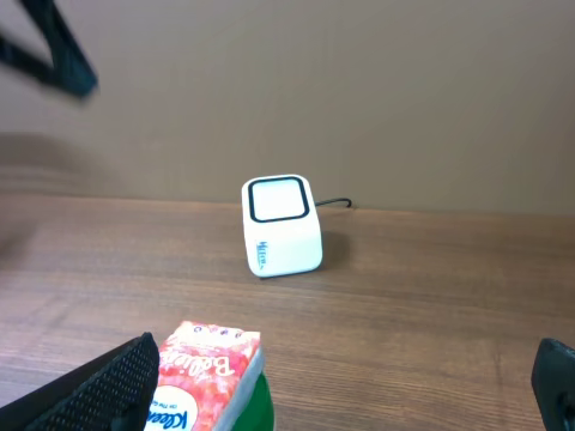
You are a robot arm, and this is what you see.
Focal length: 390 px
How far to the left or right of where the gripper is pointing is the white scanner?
79 millimeters to the left.
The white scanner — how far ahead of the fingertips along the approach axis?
345 millimeters.
